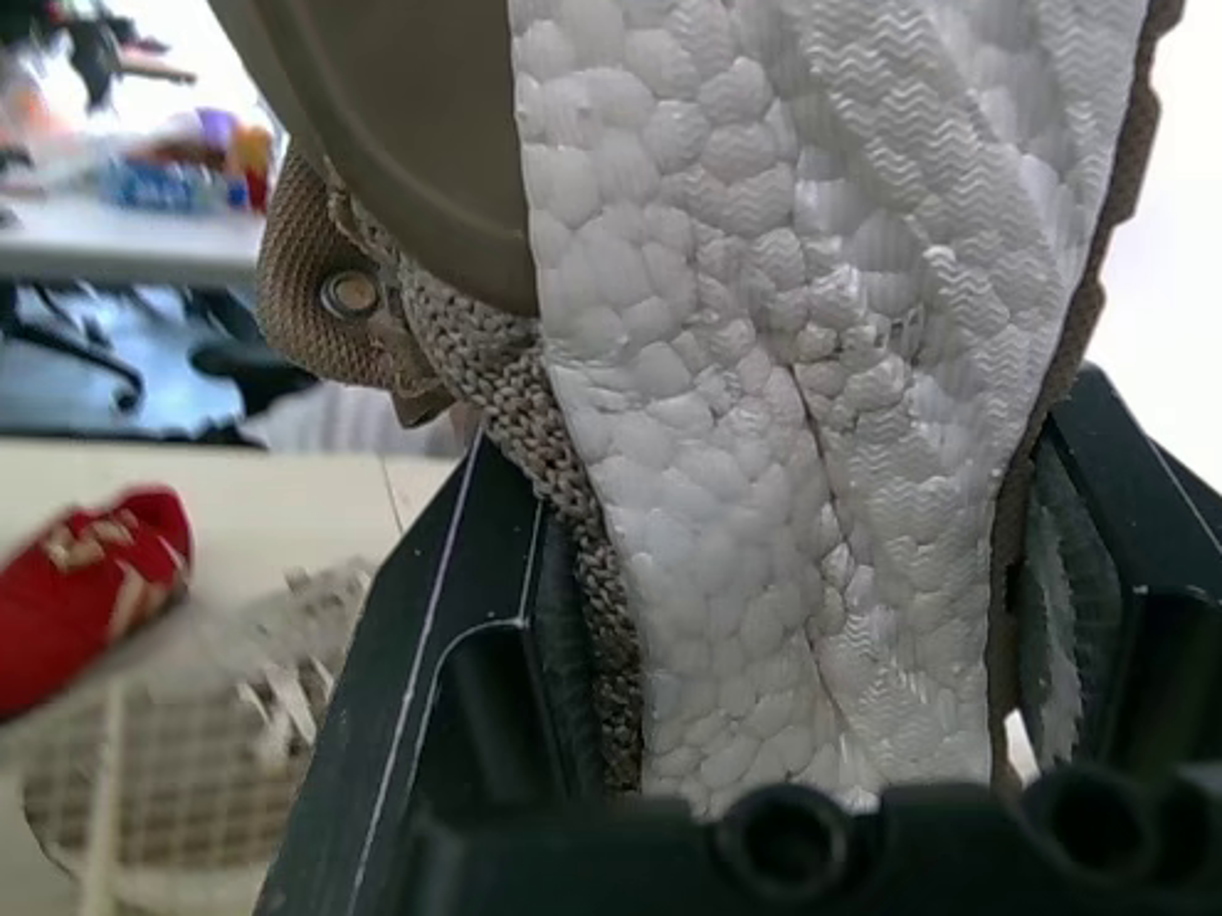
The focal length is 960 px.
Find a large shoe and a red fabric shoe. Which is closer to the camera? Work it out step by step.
Large shoe: at (709, 90), depth ≈ 6.0 cm
Red fabric shoe: at (99, 571), depth ≈ 49.3 cm
Compare the depths: 6.0 < 49.3
Closer: large shoe
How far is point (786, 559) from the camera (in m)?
0.075
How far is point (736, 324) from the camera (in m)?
0.067
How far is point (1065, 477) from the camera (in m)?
0.071
